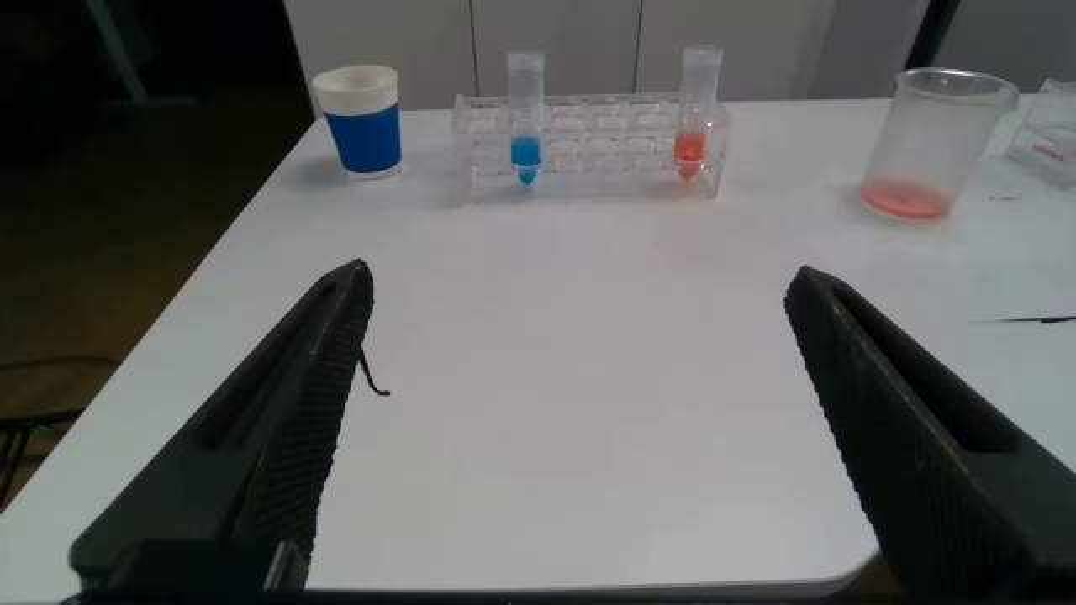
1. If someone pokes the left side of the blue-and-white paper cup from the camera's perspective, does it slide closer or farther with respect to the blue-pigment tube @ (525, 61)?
closer
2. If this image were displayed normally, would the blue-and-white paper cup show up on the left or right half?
left
